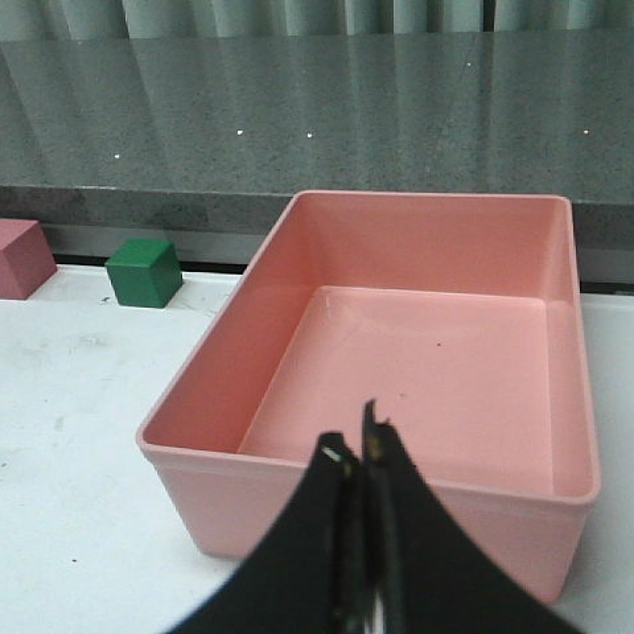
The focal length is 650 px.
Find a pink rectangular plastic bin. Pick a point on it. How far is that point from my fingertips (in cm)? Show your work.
Where the fingertips would meet: pixel (364, 480), depth ≈ 11.7 cm
Pink rectangular plastic bin: pixel (432, 304), depth ≈ 60.0 cm
Ahead = object depth − fingertip depth = 60.0 − 11.7 = 48.3 cm
Right of the fingertips ≈ 7.6 cm
Down from the fingertips ≈ -2.9 cm
Straight-line distance = √(ahead² + right² + down²) = √(48.3² + 7.6² + (-2.9)²) = 49.0 cm
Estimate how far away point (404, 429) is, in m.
0.47
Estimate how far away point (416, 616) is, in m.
0.06
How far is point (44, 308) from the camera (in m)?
0.65
